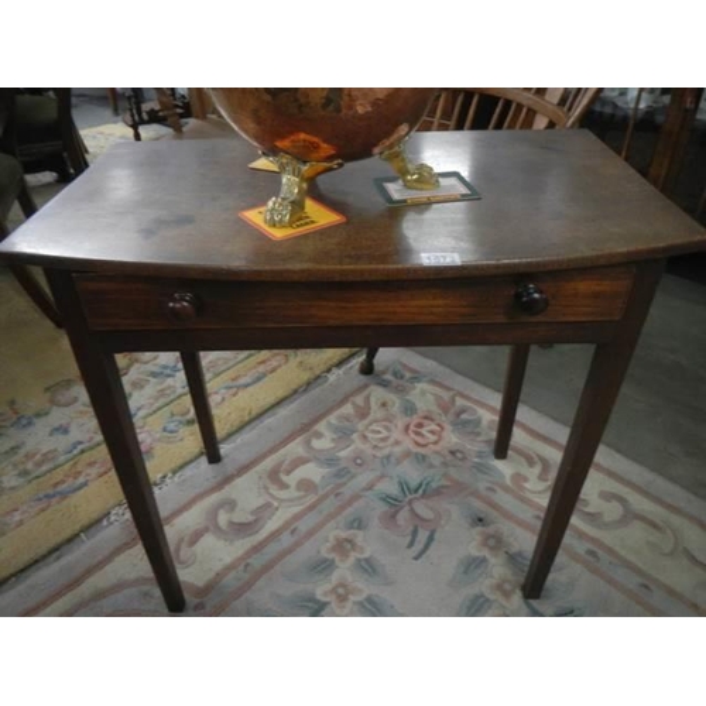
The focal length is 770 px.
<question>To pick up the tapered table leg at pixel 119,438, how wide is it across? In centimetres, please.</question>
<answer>Somewhere near 4.2 centimetres.</answer>
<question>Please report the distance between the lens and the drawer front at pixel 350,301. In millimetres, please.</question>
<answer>I'd estimate 980 millimetres.</answer>
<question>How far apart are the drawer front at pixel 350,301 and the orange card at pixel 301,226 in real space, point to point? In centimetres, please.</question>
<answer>That's roughly 12.6 centimetres.</answer>
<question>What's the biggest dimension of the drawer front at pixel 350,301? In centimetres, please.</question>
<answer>Looks like 69.5 centimetres.</answer>
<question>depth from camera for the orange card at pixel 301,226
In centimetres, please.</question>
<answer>The camera is 101.4 centimetres from the orange card at pixel 301,226.</answer>
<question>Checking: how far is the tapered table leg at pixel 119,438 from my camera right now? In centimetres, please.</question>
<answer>The depth is 110.9 centimetres.</answer>
